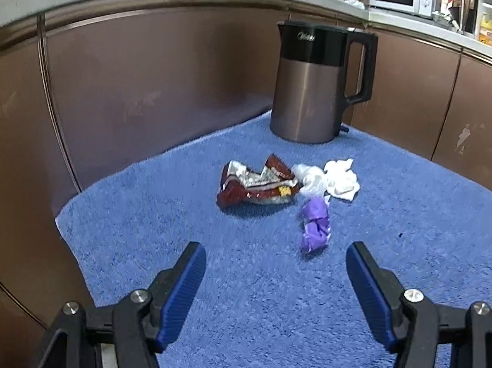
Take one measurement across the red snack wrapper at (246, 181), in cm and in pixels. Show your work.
Physical size ≈ 10.5 cm
Edge pixels: (220, 184), (295, 177)
Size in pixels = √((295 - 220)² + (184 - 177)²) = 75 px
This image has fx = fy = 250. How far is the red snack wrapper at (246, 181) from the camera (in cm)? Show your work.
Distance = focal length × physical size / size in pixels = 250 × 10.5 / 75 = 35.0 cm
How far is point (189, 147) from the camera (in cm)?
47.1
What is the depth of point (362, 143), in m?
0.537
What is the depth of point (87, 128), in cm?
31.1
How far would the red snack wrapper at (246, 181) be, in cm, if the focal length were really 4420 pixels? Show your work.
Distance = focal length × physical size / size in pixels = 4420 × 10.5 / 75 = 618.8 cm
